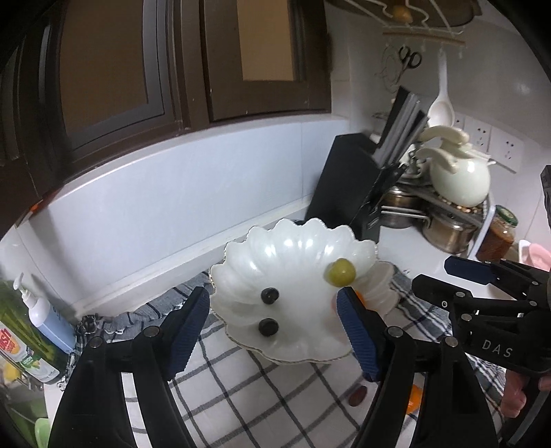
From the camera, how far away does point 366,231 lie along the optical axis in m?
0.389

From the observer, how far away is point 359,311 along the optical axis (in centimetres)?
8.8

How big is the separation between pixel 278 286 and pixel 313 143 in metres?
0.324

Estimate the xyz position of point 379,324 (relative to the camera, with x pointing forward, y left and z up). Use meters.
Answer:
(0.078, -0.046, -0.039)

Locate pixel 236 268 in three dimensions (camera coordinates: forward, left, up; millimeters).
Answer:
(356, 63, -59)

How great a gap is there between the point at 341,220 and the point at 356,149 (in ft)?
0.474

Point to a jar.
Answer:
[499, 234]

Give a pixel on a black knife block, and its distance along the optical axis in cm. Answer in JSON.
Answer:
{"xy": [351, 182], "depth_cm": 34.7}

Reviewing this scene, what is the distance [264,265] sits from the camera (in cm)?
39.0

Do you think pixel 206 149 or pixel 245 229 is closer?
pixel 206 149

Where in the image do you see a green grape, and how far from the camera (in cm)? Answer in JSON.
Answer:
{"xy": [341, 272], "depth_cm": 32.6}

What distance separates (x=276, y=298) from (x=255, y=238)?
122mm

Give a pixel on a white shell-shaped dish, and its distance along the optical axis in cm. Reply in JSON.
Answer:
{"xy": [292, 241], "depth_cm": 41.1}

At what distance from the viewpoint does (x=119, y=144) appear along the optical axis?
1.014 ft

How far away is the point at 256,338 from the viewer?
0.266m

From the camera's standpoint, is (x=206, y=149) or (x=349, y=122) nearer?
(x=206, y=149)

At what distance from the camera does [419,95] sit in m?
0.341

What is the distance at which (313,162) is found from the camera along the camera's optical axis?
0.481 m

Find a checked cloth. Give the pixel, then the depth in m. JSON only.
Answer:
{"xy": [248, 389], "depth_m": 0.223}

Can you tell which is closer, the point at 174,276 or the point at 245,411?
the point at 245,411

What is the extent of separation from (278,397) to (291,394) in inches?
0.68

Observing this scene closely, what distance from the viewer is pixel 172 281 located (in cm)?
36.7
